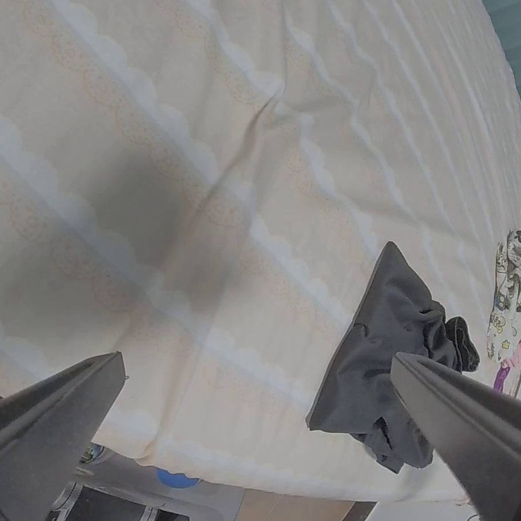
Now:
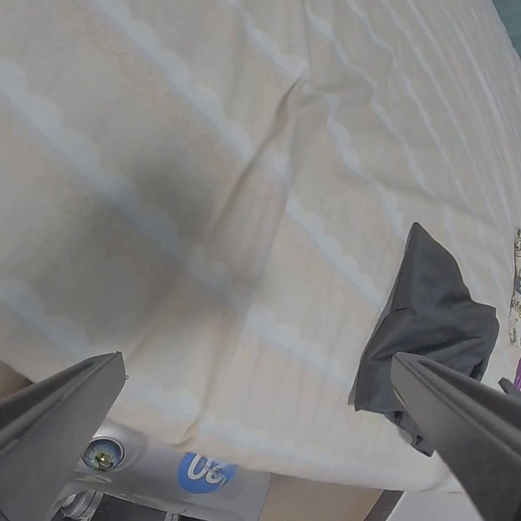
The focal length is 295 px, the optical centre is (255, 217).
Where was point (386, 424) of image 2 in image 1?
[352, 442]
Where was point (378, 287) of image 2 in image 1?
[347, 309]
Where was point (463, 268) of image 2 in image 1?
[438, 287]
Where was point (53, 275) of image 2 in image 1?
[13, 298]
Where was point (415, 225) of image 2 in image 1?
[389, 244]
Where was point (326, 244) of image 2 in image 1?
[293, 268]
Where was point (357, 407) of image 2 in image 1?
[312, 428]
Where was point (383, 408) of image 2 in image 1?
[340, 428]
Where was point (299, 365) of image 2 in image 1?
[260, 387]
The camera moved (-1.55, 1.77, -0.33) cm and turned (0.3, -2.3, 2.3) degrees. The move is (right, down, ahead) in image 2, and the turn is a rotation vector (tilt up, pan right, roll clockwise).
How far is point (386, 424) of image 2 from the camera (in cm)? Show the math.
In image 1: (352, 442)
Lens distortion: too large to triangulate
Depth by eye ≈ 26.8 cm
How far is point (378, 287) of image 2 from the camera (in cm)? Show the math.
In image 1: (347, 309)
Lens distortion: too large to triangulate
Depth by eye ≈ 25.9 cm
